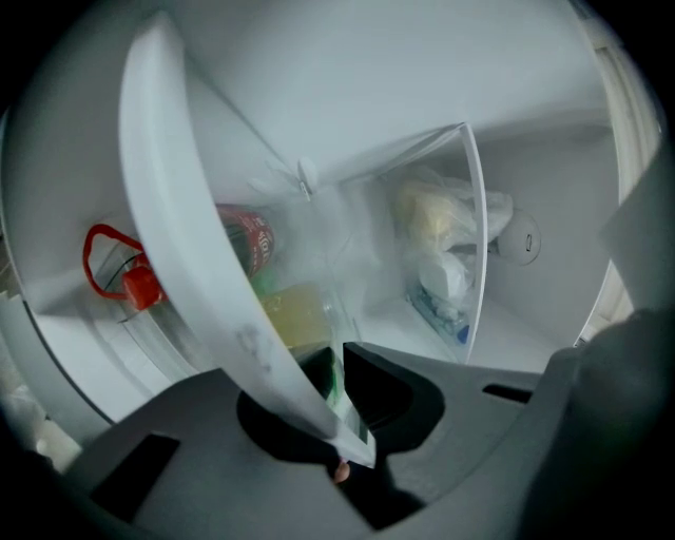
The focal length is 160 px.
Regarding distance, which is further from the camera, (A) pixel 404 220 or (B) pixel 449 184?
(A) pixel 404 220

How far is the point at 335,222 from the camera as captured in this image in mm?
394

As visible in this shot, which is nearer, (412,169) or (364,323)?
(412,169)

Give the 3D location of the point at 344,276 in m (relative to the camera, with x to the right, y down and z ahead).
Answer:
(0.020, 0.021, 0.447)

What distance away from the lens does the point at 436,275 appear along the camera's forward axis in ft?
0.954

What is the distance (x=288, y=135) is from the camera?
11.1 centimetres

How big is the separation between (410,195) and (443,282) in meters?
0.186

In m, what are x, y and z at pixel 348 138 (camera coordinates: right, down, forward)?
(0.011, -0.129, 0.131)

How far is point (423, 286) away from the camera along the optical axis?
35.8 centimetres

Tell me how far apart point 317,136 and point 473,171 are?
167mm

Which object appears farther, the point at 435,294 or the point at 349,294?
the point at 349,294

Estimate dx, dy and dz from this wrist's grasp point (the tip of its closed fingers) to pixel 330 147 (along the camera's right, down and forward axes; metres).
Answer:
(-0.015, -0.179, 0.031)

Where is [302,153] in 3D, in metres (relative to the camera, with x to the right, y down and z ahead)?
(-0.036, -0.120, 0.142)

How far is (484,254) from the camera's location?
153mm

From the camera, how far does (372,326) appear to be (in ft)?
1.461

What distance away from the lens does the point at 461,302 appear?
0.263m

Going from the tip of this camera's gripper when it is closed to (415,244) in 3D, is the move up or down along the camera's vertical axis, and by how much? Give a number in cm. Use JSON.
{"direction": "up", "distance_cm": 11.1}

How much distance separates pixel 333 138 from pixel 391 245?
347mm

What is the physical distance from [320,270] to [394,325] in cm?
25.9

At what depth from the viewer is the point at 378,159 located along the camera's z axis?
0.773ft

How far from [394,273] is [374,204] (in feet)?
0.686

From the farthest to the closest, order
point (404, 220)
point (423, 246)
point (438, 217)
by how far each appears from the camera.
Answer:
point (404, 220)
point (423, 246)
point (438, 217)

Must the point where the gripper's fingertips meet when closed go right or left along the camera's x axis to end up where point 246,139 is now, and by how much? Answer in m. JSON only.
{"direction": "left", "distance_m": 0.081}

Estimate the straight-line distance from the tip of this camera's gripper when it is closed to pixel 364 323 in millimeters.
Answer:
384

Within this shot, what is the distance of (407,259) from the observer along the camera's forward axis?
0.415m

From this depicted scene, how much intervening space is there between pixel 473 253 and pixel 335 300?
0.367 m

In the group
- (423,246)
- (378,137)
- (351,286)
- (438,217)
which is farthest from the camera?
(351,286)
